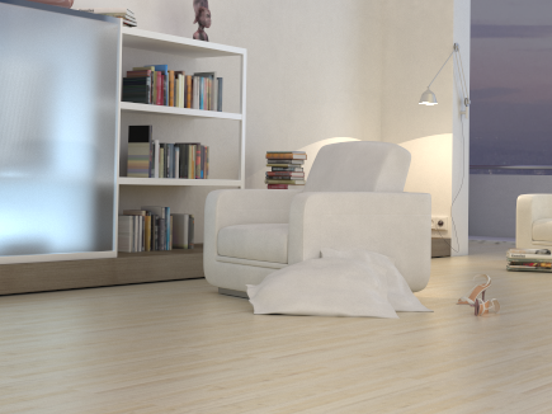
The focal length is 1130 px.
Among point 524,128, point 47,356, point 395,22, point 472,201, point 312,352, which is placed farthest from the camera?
point 524,128

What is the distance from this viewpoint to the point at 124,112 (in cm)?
753

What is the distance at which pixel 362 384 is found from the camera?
3556 millimetres

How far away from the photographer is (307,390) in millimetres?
3413

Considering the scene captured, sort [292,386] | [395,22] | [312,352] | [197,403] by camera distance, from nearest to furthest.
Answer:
1. [197,403]
2. [292,386]
3. [312,352]
4. [395,22]

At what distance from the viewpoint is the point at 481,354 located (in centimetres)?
426

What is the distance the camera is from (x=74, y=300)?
567 cm

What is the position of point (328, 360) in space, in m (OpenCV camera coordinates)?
(0.18, 0.53, 4.02)

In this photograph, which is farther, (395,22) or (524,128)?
(524,128)

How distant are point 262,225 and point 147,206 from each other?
1.62m

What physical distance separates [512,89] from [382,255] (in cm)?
1141

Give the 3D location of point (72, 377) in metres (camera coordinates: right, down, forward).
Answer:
(-0.63, 0.53, 3.48)

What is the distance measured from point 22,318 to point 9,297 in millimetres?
844

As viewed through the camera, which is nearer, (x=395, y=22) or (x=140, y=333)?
(x=140, y=333)

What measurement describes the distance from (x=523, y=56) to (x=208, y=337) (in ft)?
43.0

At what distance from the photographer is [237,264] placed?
6.04m

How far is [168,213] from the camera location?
289 inches

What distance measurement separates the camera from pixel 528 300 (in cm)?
640

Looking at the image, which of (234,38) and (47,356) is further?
(234,38)

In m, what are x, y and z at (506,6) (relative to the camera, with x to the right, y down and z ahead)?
(3.37, -2.93, 16.68)

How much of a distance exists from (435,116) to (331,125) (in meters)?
1.04

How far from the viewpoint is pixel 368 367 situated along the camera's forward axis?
3881 millimetres

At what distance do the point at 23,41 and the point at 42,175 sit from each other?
2.39 ft
